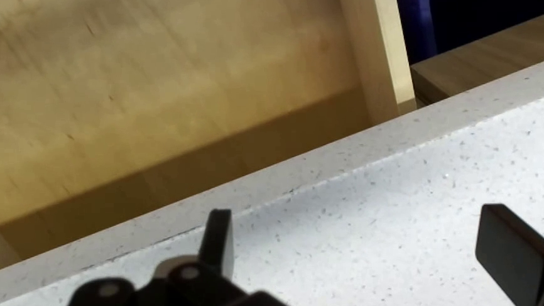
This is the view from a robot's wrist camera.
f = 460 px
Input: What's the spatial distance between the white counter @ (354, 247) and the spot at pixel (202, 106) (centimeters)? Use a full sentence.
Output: The actual distance between the white counter @ (354, 247) and the spot at pixel (202, 106) is close to 17.8 cm.
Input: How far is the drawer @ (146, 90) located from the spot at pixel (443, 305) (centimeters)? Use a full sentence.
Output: The 3D distance between the drawer @ (146, 90) and the spot at pixel (443, 305) comes to 26.9 cm.
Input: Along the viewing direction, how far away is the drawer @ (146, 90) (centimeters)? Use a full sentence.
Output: The depth of the drawer @ (146, 90) is 36.5 cm.
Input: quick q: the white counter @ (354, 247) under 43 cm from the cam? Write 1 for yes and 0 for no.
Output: 1
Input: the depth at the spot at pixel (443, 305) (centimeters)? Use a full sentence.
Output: Measured from the camera, the spot at pixel (443, 305) is 30.2 cm away.
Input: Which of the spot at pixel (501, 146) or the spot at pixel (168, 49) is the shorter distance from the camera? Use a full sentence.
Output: In this photo, of the spot at pixel (501, 146) and the spot at pixel (168, 49), the one closer to the camera is the spot at pixel (501, 146).
